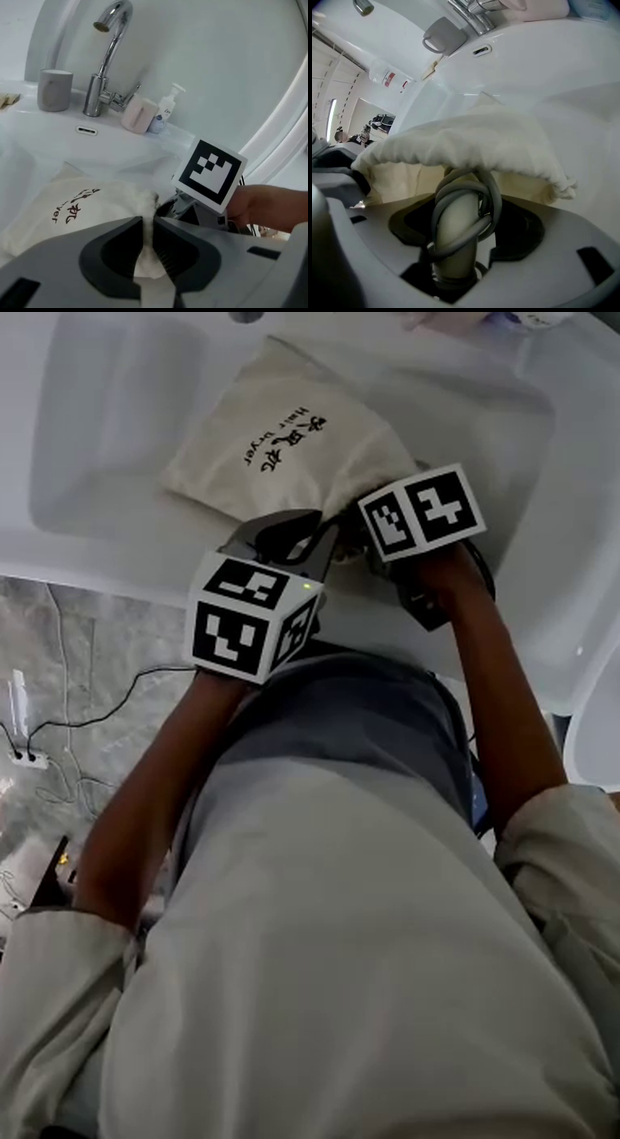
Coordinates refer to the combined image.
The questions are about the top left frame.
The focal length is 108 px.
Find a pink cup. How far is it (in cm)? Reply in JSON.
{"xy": [137, 115], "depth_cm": 26.1}
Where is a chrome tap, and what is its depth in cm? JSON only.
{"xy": [94, 97], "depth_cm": 23.5}
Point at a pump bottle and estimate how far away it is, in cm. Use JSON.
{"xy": [165, 110], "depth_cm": 30.6}
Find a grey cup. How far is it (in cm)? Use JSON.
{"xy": [55, 90], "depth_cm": 17.1}
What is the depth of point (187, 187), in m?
0.103
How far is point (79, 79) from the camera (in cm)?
32.8
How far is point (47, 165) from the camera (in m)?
0.248
